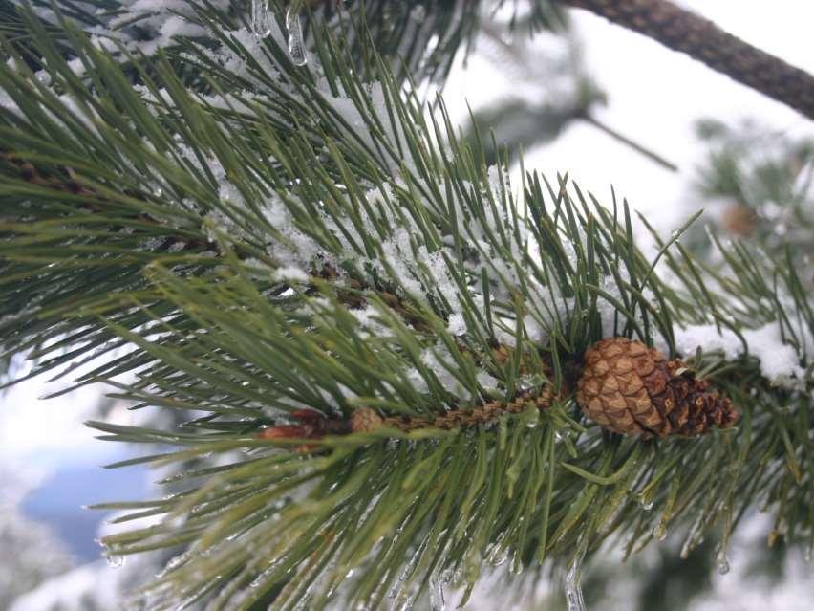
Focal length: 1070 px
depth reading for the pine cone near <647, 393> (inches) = 14.4
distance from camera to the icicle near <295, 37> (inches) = 14.9
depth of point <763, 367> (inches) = 15.9
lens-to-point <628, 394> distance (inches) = 14.3
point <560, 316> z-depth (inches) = 14.7
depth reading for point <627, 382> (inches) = 14.3
